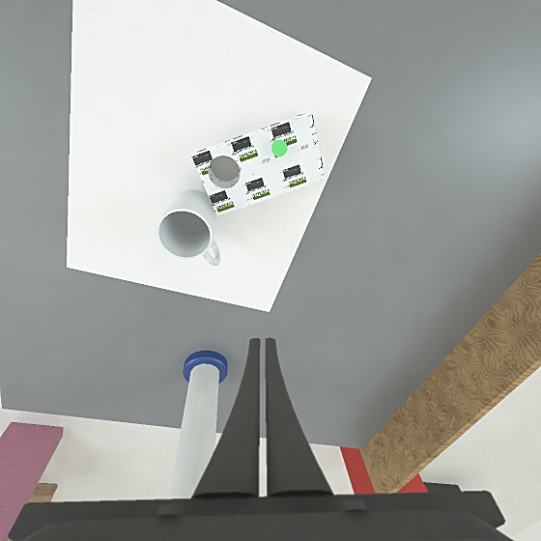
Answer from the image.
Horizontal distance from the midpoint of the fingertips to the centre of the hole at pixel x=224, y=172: 25 millimetres
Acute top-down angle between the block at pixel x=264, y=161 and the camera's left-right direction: 17 degrees
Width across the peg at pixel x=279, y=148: 19 millimetres
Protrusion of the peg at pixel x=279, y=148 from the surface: 10 millimetres
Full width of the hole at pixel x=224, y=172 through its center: 41 millimetres
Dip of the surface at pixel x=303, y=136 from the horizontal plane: 0 degrees
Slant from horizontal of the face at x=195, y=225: 0 degrees
